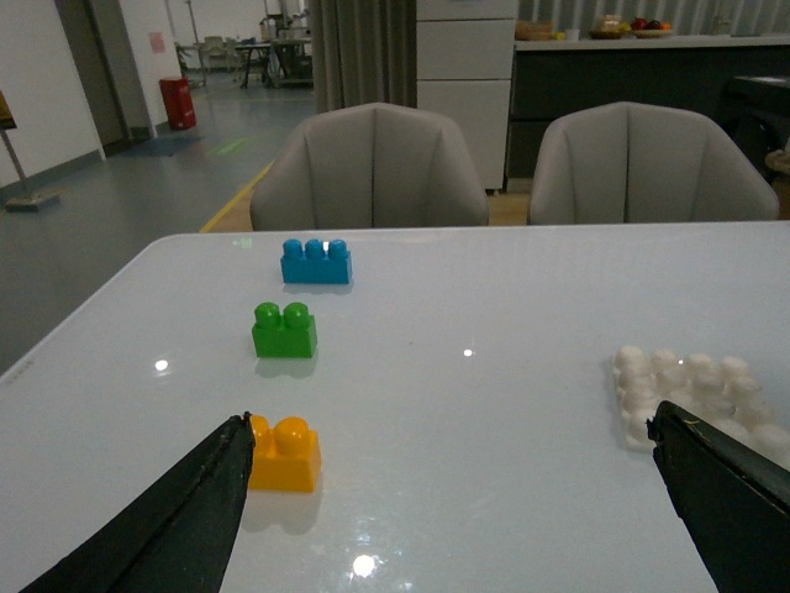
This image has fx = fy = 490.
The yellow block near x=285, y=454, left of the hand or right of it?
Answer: Horizontally, the yellow block near x=285, y=454 is offset from the gripper to the left.
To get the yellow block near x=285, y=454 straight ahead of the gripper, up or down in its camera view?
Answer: Going by the hand-eye camera, the hand must shift toward the yellow block near x=285, y=454 down.
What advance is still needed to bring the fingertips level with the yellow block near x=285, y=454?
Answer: The approach-axis offset between the TCP and the yellow block near x=285, y=454 is 19.0 cm.
